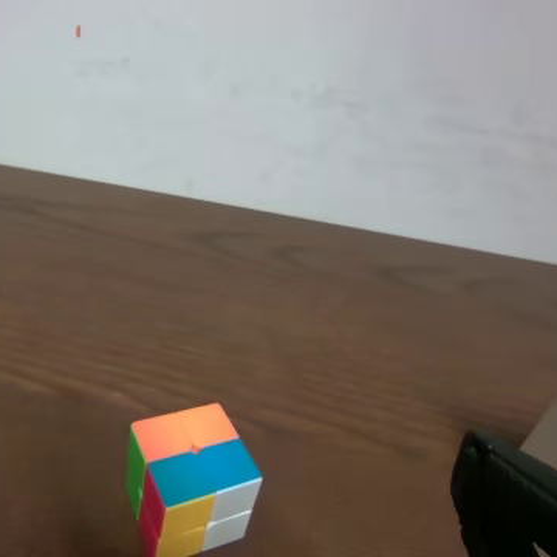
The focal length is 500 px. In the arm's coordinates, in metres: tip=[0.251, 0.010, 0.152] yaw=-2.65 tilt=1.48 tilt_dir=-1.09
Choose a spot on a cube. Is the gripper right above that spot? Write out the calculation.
Cube: pixel (192, 480)
Spot straight below the gripper: below the picture
Error right in the picture ≈ 0.012 m
Error up in the picture ≈ 0.081 m
Picture right, in the arm's axes = (cos(yaw), sin(yaw)) = (cos(-2.65), sin(-2.65)) = (-0.882, -0.472)
Picture up, in the arm's axes = (-sin(yaw), cos(yaw)) = (0.472, -0.882)
Move = error right × picture right + error up × picture up = 0.012 × (-0.882, -0.472) + 0.081 × (0.472, -0.882) = (0.028, -0.077) m
Goal = tip + move = (0.251, 0.010) + (0.028, -0.077) = (0.279, -0.067) m
Length of the move = √(0.028² + (-0.077)²) = 0.082 m
Lined up (within 0.02 m)? 0.082 ≥ 0.02, so no
